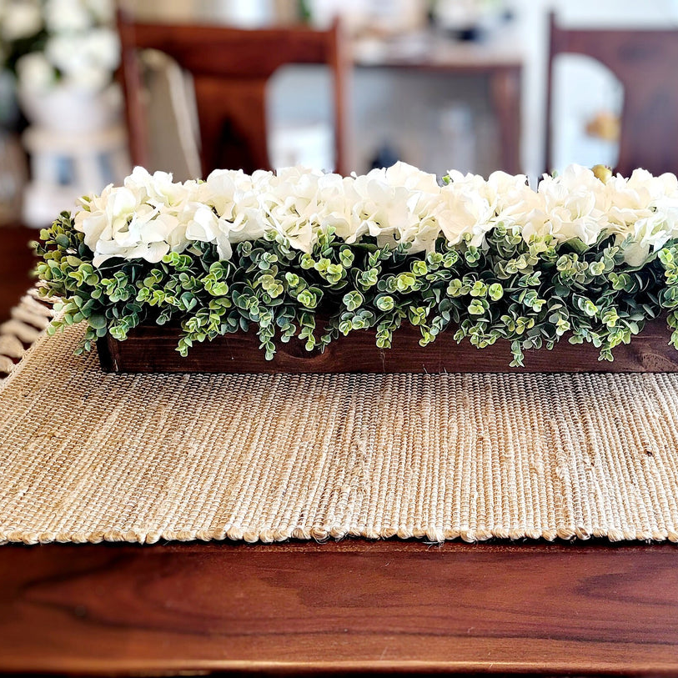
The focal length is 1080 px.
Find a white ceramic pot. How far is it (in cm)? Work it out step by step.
Pixel: (72, 108)
Edges: (21, 107), (121, 110)
Span in pixels = sqrt((121 - 21)^2 + (110 - 107)^2) = 100 px
Real span ≈ 25.6 cm
Distance = focal length * real span / span in pixels = 1080 * 25.6 / 100 = 276.5 cm
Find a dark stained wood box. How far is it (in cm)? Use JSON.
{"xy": [410, 354], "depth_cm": 100.2}
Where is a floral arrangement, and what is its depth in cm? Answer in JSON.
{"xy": [432, 260], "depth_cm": 92.0}
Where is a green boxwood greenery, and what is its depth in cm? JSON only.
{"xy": [437, 290], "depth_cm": 93.6}
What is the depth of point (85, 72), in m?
2.636
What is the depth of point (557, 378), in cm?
102.1
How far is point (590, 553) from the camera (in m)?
0.832
